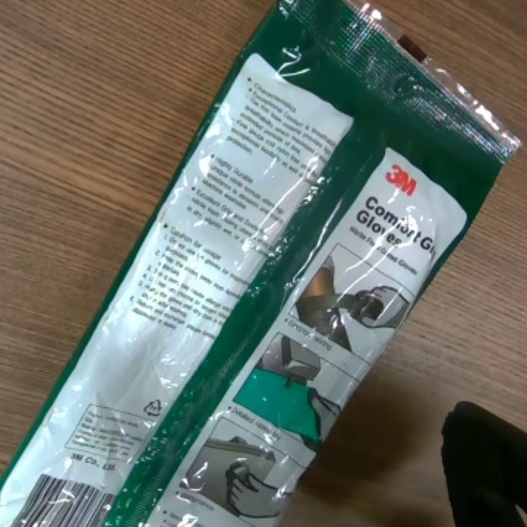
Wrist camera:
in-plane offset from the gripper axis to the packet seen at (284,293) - Right by 1.5 in / down by 1.2 in.
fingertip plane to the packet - 4.4 in.
